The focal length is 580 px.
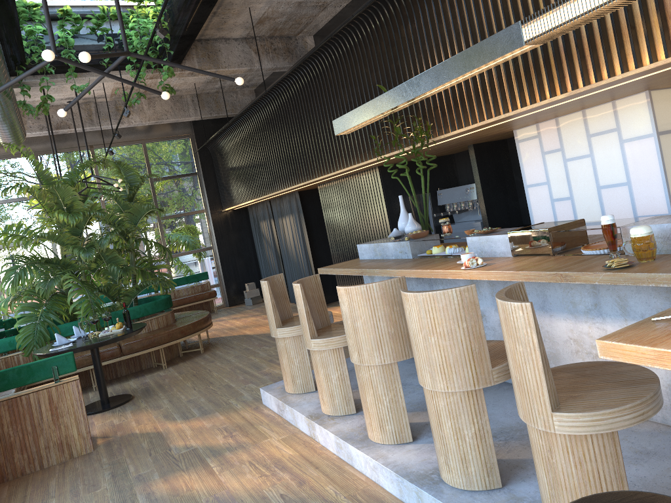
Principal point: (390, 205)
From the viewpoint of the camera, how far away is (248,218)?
12.7m

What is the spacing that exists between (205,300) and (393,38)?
7.91 meters

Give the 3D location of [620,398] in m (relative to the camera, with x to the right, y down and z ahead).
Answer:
(0.82, 0.70, 2.09)

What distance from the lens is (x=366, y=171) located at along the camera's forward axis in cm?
771

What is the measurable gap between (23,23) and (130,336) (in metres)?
4.11

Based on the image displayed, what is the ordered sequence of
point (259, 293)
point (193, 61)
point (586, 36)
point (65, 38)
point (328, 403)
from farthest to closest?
point (259, 293) > point (193, 61) > point (65, 38) > point (328, 403) > point (586, 36)

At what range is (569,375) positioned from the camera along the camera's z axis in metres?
2.41

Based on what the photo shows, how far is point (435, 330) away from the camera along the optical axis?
2730mm

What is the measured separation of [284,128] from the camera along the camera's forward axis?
863cm

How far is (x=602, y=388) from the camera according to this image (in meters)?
2.21

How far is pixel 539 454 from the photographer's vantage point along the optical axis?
2225mm

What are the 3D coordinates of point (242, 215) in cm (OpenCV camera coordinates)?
(-325, 24, 1268)

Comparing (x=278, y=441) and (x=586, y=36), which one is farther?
(x=278, y=441)

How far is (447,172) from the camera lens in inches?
313

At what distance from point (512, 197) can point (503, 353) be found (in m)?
4.33

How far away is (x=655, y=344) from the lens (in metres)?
1.58

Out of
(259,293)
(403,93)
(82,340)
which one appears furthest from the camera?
(259,293)

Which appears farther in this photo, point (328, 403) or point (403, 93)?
point (403, 93)

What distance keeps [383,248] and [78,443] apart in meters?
3.01

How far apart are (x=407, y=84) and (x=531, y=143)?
5.90 ft

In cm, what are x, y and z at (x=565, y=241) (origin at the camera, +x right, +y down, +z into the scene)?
(102, 21, 341)

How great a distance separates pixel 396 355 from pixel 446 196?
427 cm

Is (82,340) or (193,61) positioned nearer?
(82,340)
